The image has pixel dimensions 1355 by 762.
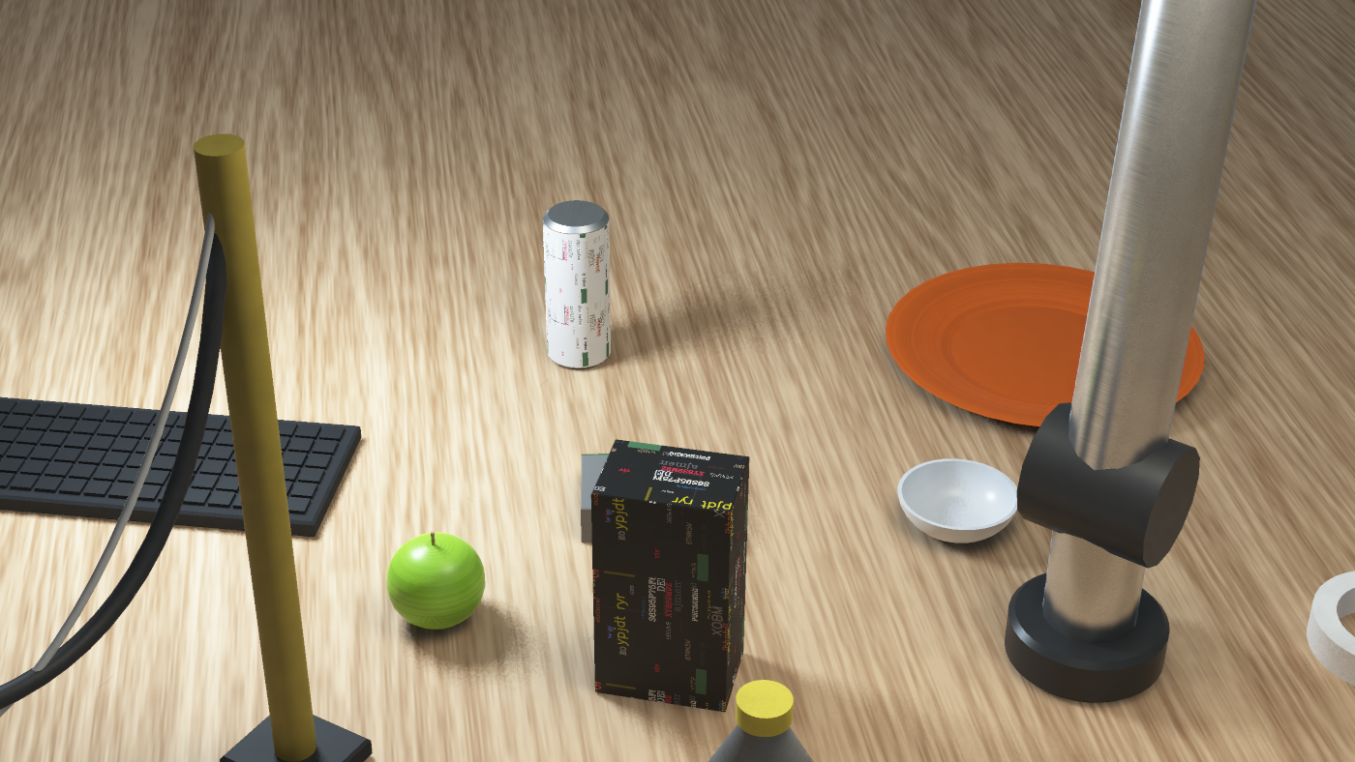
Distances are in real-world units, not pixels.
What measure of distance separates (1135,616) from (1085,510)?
4.49 inches

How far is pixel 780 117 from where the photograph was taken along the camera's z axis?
210.3 cm

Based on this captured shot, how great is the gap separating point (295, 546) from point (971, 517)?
496mm

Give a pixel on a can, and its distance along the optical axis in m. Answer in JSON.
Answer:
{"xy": [577, 284], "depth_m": 1.644}

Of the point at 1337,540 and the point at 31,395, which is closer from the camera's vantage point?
the point at 1337,540

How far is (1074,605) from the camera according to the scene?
133.7 centimetres

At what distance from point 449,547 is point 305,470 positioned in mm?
202

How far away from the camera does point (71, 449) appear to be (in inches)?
61.48

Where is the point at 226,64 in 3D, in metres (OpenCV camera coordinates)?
(-0.485, -0.341, 2.206)

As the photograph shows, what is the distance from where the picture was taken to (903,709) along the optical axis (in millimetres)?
1345

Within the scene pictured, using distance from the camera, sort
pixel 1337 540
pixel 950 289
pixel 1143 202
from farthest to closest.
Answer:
pixel 950 289 > pixel 1337 540 > pixel 1143 202

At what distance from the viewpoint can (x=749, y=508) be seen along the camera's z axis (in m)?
1.532

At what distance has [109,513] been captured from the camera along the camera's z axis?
1.510m

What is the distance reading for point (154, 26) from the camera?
7.518 ft

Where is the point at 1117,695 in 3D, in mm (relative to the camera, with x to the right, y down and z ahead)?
(289, 207, 1345)

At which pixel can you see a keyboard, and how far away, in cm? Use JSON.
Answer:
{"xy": [112, 445], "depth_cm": 157.2}

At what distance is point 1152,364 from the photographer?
4.070 feet

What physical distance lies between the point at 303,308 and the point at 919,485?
0.578 meters

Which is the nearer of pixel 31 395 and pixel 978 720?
pixel 978 720
